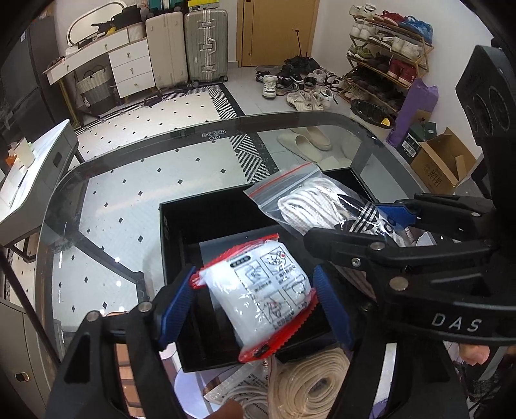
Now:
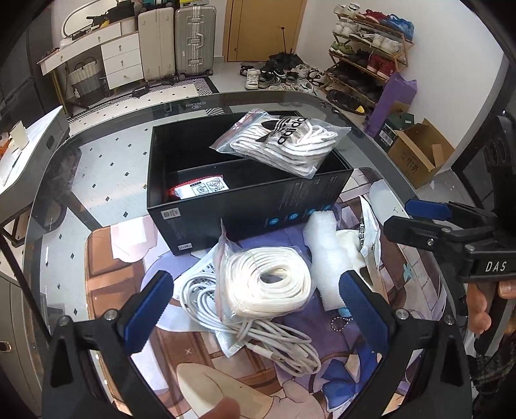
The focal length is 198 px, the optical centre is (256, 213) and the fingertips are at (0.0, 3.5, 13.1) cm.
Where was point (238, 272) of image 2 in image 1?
[285, 393]
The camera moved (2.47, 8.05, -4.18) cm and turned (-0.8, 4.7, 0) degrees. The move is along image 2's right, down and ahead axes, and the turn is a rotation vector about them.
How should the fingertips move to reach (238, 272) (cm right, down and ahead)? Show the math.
Match in image 1: (285, 393)
Lens distortion: too large to triangulate
Depth by eye ≈ 13.7 cm
Right of the camera = (x − centre x) × depth / focal length = (238 − 256) × 13.7 / 198 = -1.2 cm
Down from the camera = (y − centre y) × depth / focal length = (272 − 213) × 13.7 / 198 = 4.1 cm
Offset = (right, down, depth) − fingertips = (-1.2, 4.1, 13.7) − (0.0, 3.5, 13.1) = (-1.2, 0.6, 0.6) cm
Would the fingertips close on that exact spot? yes
